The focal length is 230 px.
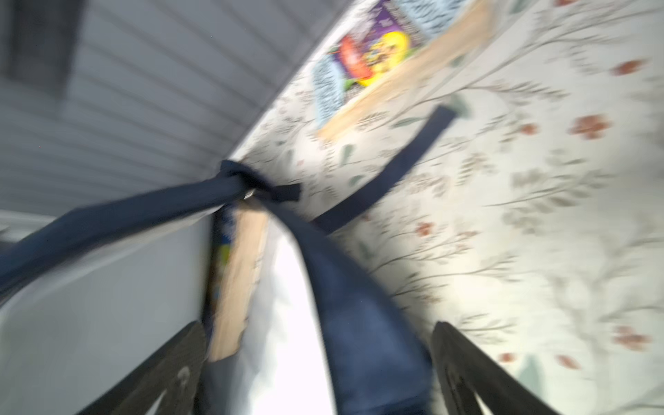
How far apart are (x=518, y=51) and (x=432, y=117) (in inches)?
3.03

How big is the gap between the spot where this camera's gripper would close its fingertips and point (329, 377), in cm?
8.9

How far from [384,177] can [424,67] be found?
10.9 cm

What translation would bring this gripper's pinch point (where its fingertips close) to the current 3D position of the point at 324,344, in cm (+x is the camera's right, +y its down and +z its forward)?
(0.4, 4.3, 6.8)

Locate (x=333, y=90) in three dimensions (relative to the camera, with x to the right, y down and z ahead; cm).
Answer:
(1.7, -13.8, 30.8)

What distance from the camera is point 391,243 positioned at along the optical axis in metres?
0.238

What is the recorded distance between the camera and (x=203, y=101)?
468 millimetres

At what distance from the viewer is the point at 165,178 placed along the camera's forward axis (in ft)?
2.011

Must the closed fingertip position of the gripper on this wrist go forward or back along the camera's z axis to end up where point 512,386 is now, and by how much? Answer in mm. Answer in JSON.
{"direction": "back", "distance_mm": 30}

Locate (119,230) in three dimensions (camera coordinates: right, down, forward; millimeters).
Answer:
(-133, 18, 153)

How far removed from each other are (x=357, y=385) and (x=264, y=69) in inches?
18.77

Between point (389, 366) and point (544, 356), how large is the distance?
10.1 cm

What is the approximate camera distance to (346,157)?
305 mm

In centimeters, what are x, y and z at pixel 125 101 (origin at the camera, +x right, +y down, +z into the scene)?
(-36.2, -17.3, 43.0)

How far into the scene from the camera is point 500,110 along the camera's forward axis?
0.642 feet

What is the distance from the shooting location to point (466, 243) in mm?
195

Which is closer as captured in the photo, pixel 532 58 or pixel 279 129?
pixel 532 58

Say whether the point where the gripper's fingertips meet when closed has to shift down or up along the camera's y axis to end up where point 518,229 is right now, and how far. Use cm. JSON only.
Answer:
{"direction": "up", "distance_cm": 3.1}

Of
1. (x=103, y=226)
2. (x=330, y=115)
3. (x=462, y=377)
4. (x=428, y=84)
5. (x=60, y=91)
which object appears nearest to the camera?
(x=462, y=377)

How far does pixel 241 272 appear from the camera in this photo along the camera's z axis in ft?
1.067

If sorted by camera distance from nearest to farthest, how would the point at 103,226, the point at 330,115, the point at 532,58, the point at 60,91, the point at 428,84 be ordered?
the point at 103,226 < the point at 532,58 < the point at 428,84 < the point at 330,115 < the point at 60,91

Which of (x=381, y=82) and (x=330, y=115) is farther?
(x=330, y=115)

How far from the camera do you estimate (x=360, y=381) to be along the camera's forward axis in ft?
0.521

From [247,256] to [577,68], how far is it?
0.365 meters

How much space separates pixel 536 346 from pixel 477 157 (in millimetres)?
134

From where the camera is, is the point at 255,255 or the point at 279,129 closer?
the point at 255,255

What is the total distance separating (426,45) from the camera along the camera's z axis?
0.728 feet
